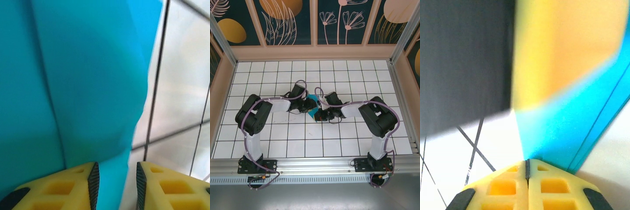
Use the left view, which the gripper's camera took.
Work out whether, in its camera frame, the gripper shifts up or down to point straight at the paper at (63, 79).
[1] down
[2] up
2
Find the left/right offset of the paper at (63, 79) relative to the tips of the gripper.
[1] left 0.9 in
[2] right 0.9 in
1
